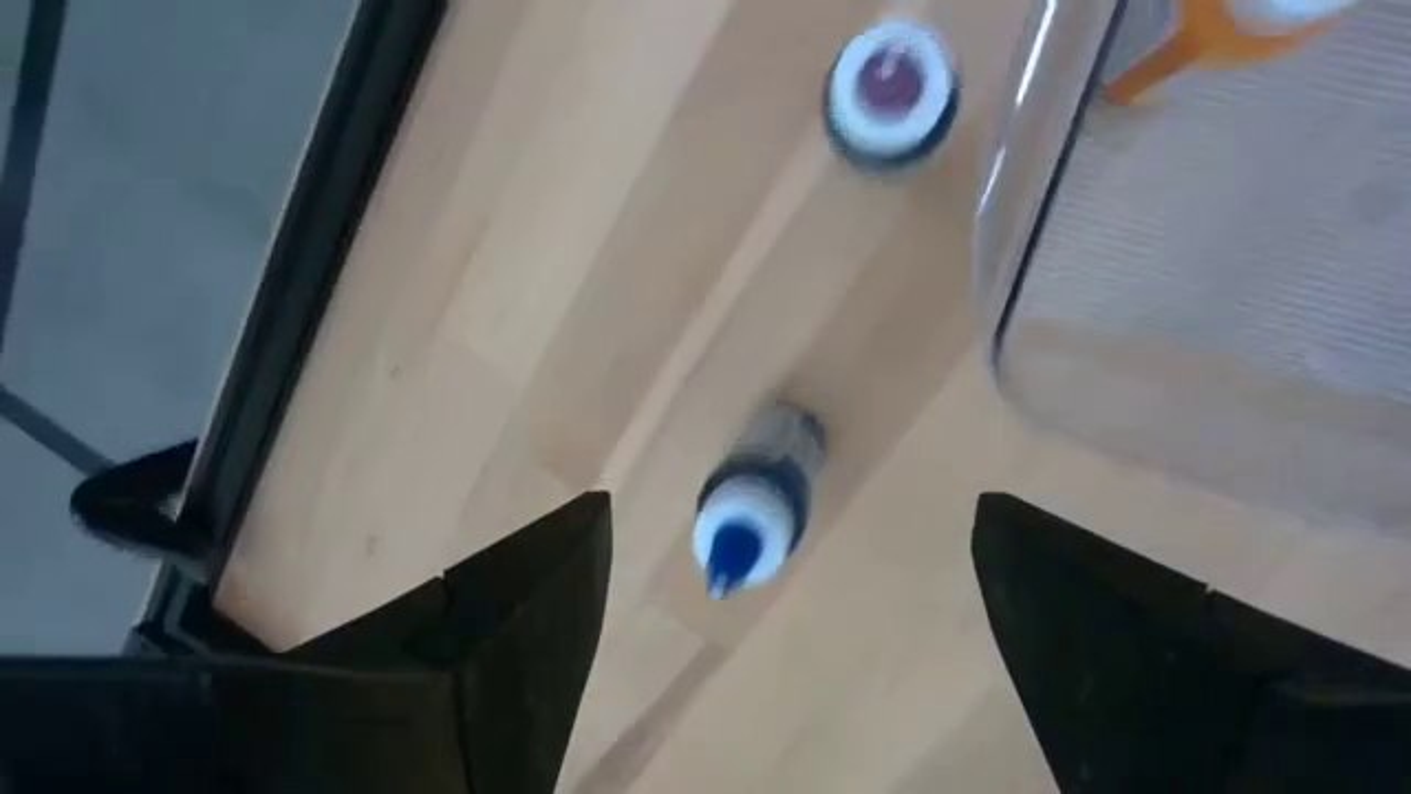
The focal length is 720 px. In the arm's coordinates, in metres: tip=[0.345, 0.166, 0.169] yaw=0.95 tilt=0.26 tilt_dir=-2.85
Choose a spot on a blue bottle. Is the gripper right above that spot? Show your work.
Blue bottle: at (746, 514)
Where the gripper would land: (831, 368)
Error right in the image ≈ -0.018 m
Error up in the image ≈ -0.029 m
Image right, in the arm's axes = (cos(yaw), sin(yaw)) = (cos(0.95), sin(0.95)) = (0.582, 0.813)
Image up, in the arm's axes = (-sin(yaw), cos(yaw)) = (-0.813, 0.582)
Move = error right × image right + error up × image up = -0.018 × (0.582, 0.813) + (-0.029) × (-0.813, 0.582) = (0.013, -0.032) m
Goal = tip + move = (0.345, 0.166) + (0.013, -0.032) = (0.358, 0.134) m
Length of the move = √(0.013² + (-0.032)²) = 0.035 m
Lined up (within 0.02 m)? 0.035 ≥ 0.02, so no
